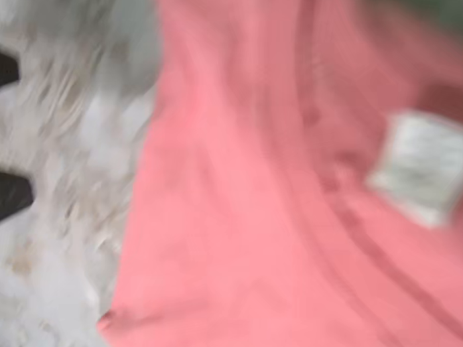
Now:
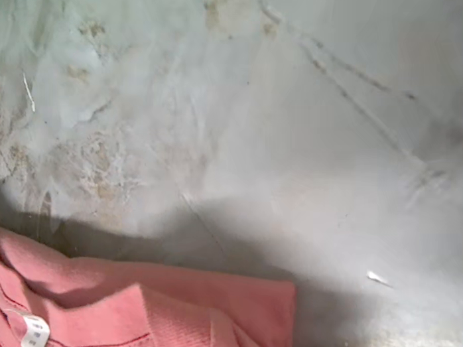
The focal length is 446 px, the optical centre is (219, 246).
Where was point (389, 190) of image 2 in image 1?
out of view
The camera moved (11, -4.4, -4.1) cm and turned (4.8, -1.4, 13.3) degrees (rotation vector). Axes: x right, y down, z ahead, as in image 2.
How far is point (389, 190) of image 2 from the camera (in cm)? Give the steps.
In image 1: out of view, so can't triangulate
Estimated depth ≈ 13.2 cm
